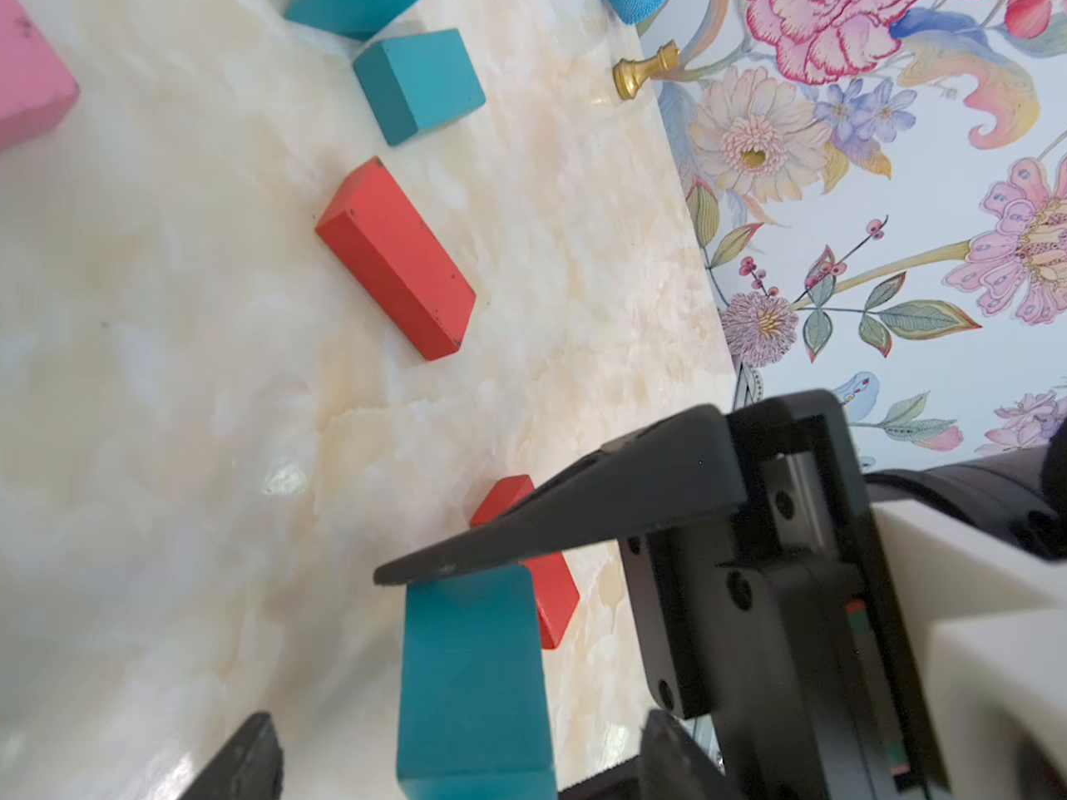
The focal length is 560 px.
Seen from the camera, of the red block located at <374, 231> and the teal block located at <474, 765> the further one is the red block.
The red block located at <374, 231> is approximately 31 millimetres in width.
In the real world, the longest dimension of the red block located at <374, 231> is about 62 millimetres.
